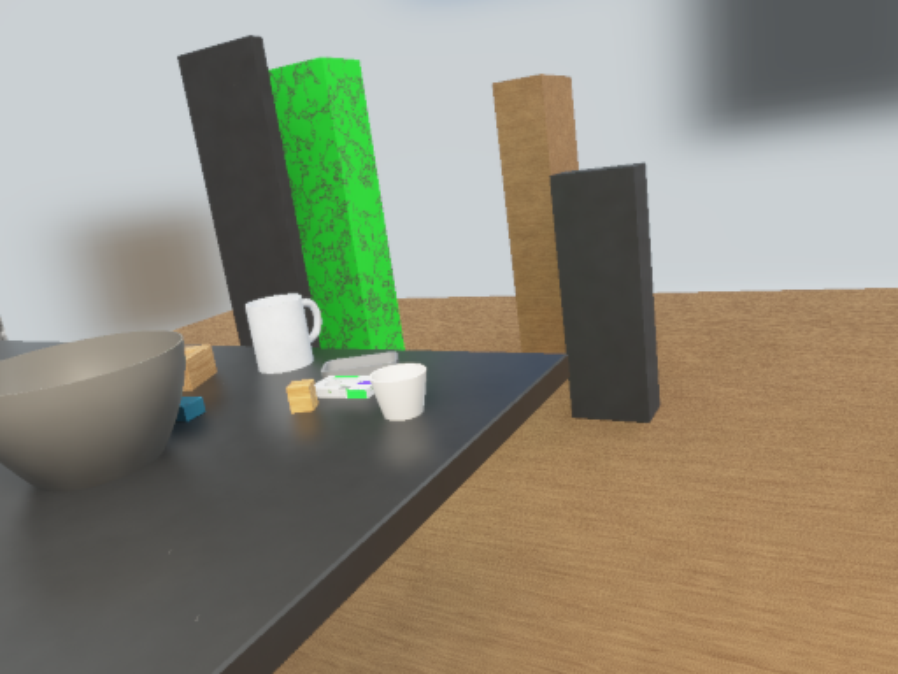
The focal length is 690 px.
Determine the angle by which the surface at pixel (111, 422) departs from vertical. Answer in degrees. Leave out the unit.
19
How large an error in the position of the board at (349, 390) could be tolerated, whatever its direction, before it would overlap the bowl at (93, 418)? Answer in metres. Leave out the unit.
0.133
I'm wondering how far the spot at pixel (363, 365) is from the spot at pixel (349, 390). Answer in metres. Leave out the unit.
0.105
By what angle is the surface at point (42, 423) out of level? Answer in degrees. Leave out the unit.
76
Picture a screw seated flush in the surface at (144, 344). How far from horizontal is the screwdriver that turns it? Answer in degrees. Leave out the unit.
8
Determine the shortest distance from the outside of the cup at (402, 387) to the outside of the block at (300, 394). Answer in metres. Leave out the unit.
0.077
